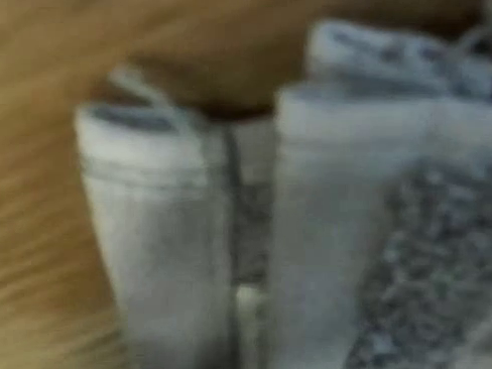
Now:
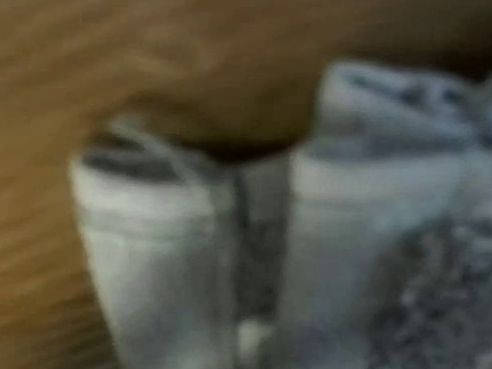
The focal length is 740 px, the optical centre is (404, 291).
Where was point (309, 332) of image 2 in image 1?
moved
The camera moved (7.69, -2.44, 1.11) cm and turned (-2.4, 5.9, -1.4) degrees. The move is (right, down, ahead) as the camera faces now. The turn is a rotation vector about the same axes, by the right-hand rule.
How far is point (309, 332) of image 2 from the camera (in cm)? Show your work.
In image 1: it moved, so can't triangulate
Estimated depth ≈ 10.5 cm
